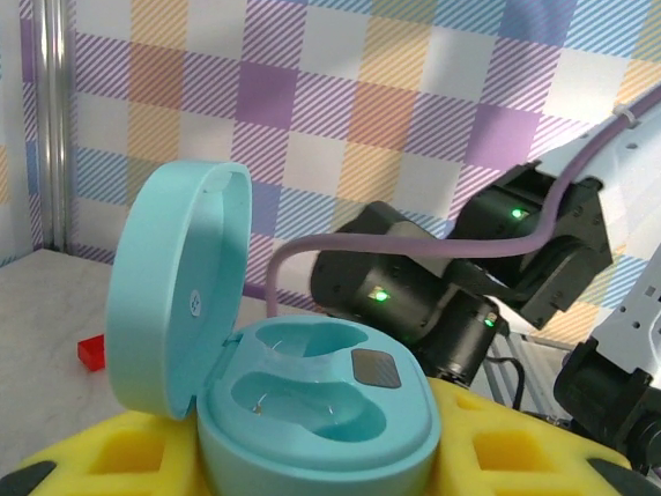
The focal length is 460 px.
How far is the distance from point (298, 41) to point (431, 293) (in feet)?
1.699

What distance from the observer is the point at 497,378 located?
24.18 inches

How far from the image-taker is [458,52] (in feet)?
2.063

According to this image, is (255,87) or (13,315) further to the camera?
(255,87)

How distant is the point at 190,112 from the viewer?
0.699 meters

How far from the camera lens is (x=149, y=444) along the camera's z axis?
0.220ft

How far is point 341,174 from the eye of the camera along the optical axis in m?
0.703

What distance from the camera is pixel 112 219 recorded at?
0.774 meters

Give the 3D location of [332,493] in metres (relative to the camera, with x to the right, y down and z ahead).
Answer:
(0.000, 0.030, 0.056)

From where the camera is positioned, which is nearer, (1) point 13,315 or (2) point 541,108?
(1) point 13,315

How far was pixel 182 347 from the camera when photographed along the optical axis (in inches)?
2.91

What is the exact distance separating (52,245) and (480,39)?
762 millimetres

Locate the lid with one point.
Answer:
(177, 297)

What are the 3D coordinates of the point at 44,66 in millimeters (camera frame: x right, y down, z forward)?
(-436, -277, 666)

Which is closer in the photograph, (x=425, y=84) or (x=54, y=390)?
(x=54, y=390)

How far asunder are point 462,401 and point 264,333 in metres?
0.041

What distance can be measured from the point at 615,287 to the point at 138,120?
31.23 inches

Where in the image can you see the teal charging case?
[316, 407]

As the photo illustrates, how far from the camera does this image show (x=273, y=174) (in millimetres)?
716
